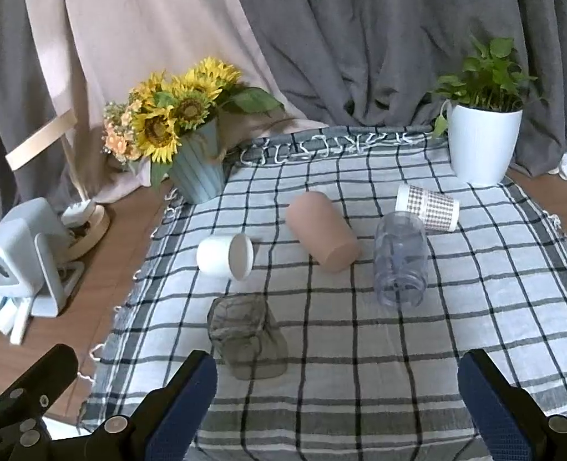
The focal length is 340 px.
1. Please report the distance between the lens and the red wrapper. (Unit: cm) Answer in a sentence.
There isn't a red wrapper in this view.
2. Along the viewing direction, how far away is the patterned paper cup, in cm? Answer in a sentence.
It's 46.0 cm away.
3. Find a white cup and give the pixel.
column 225, row 256
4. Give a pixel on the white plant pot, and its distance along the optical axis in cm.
column 483, row 148, 50.2 cm
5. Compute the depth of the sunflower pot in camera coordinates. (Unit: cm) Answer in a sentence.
The camera is 65.3 cm from the sunflower pot.
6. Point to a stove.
This photo doesn't show any stove.
